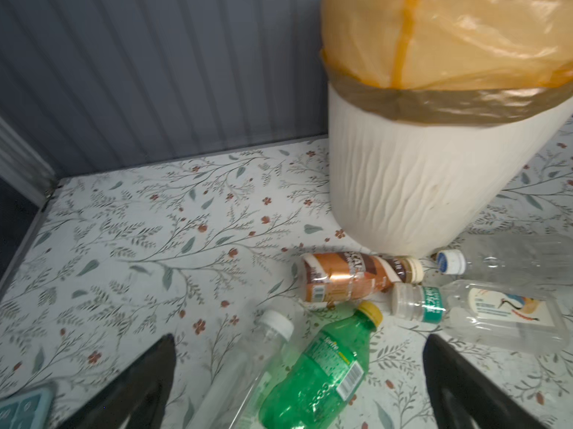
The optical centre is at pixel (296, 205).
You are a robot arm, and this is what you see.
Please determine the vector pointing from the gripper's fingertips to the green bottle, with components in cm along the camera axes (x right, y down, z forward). (0.8, 11.6, 13.4)
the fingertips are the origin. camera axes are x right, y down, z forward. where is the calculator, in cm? (-29.5, 15.2, 17.0)
